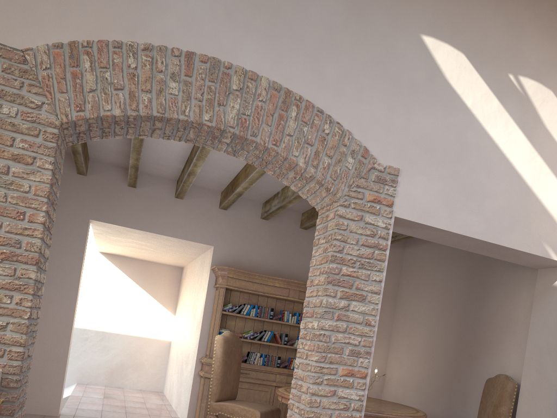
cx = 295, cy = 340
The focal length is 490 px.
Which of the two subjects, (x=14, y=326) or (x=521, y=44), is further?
(x=521, y=44)

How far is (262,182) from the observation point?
212 inches

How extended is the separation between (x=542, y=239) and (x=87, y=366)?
7101 mm

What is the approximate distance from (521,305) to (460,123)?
1.93 meters

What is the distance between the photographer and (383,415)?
426 centimetres

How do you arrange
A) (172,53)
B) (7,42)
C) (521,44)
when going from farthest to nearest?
(521,44), (172,53), (7,42)

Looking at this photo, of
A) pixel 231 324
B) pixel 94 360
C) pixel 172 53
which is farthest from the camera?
pixel 94 360

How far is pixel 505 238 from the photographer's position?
3.93 m

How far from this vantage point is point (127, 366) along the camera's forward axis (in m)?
8.54

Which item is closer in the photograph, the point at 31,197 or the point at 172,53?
the point at 31,197

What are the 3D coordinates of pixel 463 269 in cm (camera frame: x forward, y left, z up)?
(569, -194, 82)

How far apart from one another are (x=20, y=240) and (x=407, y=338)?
489 centimetres

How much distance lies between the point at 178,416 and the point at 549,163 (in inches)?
202

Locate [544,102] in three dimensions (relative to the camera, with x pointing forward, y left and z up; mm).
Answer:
(3999, -2020, 1931)

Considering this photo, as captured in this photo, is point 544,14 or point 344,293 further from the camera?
point 544,14

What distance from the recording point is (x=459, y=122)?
373 cm

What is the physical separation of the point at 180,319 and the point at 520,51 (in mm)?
5792

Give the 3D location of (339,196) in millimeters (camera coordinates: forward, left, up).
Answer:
(3405, -307, 994)

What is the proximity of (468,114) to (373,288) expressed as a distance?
5.13 feet

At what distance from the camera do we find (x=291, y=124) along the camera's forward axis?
10.7 feet

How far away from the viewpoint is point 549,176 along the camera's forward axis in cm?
405

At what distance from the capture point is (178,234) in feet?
19.3

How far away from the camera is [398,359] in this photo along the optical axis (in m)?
6.68
